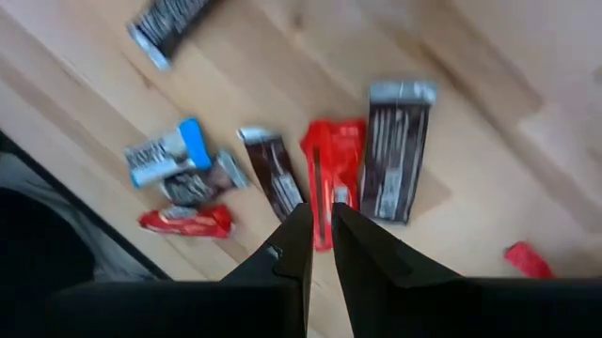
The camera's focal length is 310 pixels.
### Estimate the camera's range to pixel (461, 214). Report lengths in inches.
It's 6.7in away.

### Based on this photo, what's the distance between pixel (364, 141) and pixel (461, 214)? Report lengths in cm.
It comes to 6.8cm.

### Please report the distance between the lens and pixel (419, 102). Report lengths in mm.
That's 143mm.

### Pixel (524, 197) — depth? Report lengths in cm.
Looks like 15.3cm.

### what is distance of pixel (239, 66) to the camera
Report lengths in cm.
Somewhere near 17.6cm.

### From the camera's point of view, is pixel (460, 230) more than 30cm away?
No.

